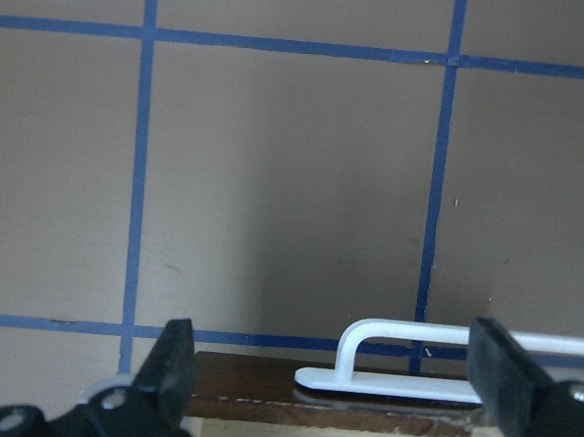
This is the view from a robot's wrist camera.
Prompt: Find the distance between the handle at pixel (418, 328) and the camera.
Response: 10 inches

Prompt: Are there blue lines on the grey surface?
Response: Yes, blue lines cross the grey surface.

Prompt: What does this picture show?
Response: A white handle-like bar sits above a brown wooden edge, in front of a grey surface marked with a grid of blue lines, with dark gripper parts at the bottom corners.

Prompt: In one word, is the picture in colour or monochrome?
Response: Colour

